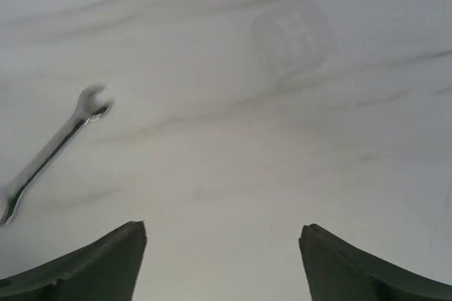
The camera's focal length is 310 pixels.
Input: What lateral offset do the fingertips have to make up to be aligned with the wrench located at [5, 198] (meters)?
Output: 0.205 metres to the left
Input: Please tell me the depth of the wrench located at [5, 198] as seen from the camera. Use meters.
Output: about 0.291 metres
